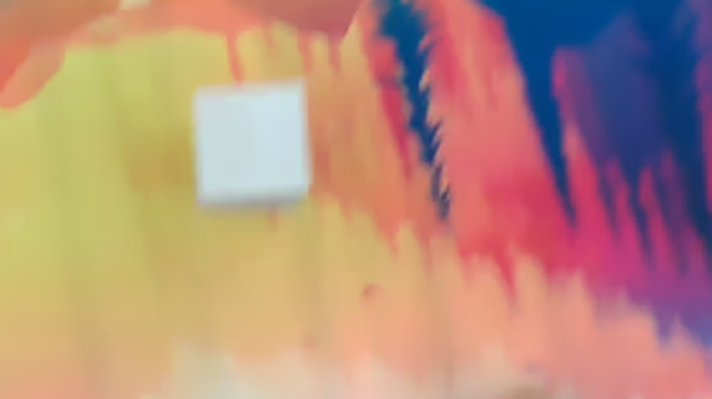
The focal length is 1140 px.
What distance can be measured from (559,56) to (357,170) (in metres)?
0.078

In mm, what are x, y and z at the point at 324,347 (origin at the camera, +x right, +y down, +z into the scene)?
(-11, 51, 396)

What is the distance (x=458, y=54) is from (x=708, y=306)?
121 mm

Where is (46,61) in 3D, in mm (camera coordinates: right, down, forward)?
(-106, -48, 383)

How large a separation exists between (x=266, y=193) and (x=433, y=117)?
0.353ft

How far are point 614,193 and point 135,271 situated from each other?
167 millimetres

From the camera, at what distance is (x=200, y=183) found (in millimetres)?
305

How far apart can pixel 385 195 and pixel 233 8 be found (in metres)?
0.083

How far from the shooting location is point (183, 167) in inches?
15.32

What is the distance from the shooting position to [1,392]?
0.385m

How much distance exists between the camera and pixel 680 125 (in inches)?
16.01

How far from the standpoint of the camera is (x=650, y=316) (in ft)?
1.338

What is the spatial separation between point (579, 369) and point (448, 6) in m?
0.133

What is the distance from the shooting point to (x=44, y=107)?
384mm

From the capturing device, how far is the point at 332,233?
1.298 ft

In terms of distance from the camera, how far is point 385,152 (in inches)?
15.62

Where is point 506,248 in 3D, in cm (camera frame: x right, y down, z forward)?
(5.1, 1.7, 40.2)

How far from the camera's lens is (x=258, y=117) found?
0.304m
